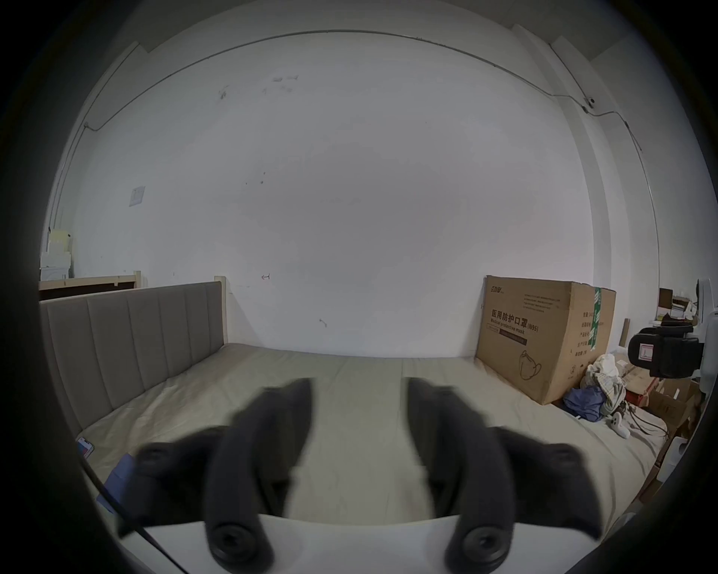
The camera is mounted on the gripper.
What margin of depth does the spot at pixel 223,155 have over the spot at pixel 425,376, in centimetres? A rough figure will do.
13
What depth does the camera see the spot at pixel 231,148 at, in centimetres? A rough figure will do.
101
Find the depth of the spot at pixel 336,126. I need it in centimetres. A rough figure will do.
103
